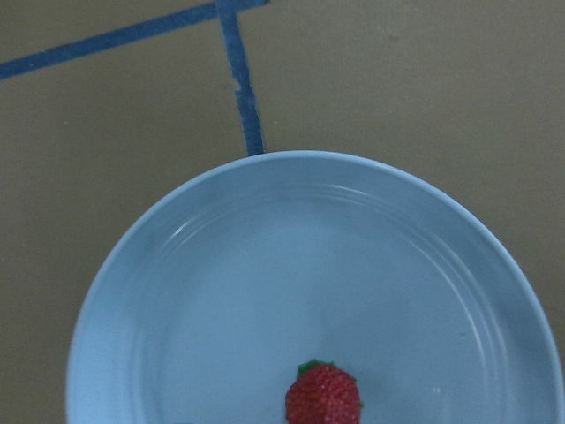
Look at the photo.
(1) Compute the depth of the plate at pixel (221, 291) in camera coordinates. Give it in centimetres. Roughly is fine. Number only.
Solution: 19
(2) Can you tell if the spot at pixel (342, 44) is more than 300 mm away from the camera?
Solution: no
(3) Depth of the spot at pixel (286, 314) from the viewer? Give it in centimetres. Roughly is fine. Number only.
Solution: 19
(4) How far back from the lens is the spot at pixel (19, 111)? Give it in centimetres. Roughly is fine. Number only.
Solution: 22
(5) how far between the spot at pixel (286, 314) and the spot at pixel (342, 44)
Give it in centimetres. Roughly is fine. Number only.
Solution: 14
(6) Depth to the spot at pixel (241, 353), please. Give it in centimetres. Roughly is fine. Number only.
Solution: 19
